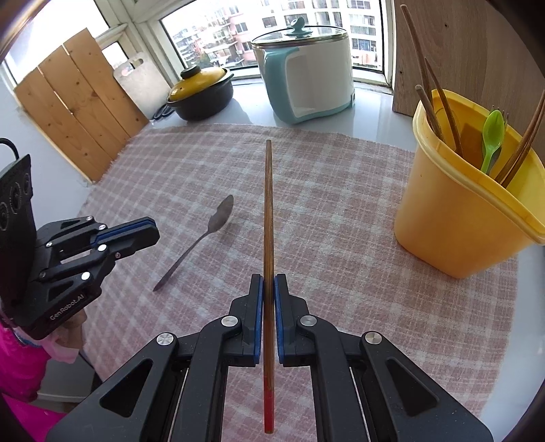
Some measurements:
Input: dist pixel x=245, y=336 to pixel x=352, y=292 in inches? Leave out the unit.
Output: 5.9
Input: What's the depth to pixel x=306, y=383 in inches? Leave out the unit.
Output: 6.2
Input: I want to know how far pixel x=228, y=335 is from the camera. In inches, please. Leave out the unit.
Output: 2.8
